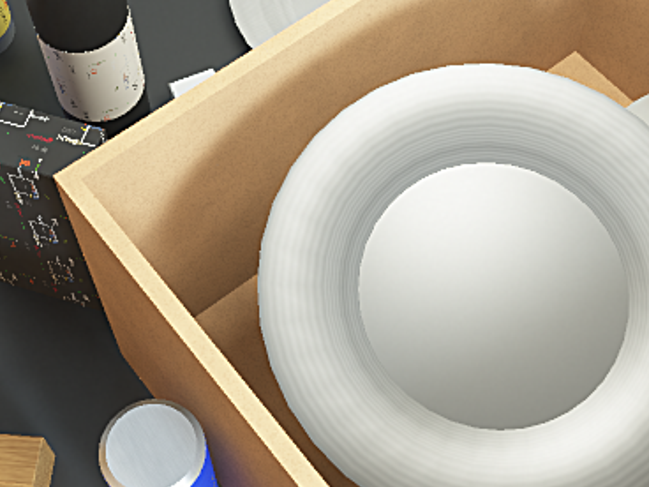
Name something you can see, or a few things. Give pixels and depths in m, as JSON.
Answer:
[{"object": "box", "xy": [11, 187], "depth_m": 0.622}, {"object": "plate", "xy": [498, 300], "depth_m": 0.562}, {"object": "bottle", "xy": [78, 7], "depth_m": 0.671}]

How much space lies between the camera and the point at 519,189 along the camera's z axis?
577 mm

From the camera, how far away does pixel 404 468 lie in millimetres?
531

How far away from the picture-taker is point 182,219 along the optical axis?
0.633m

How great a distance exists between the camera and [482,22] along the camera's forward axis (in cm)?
70.2

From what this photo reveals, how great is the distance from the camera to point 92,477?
2.282ft

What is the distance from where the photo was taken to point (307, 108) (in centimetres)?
63.5

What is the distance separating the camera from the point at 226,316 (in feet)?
2.434

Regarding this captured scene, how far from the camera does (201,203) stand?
63.5cm
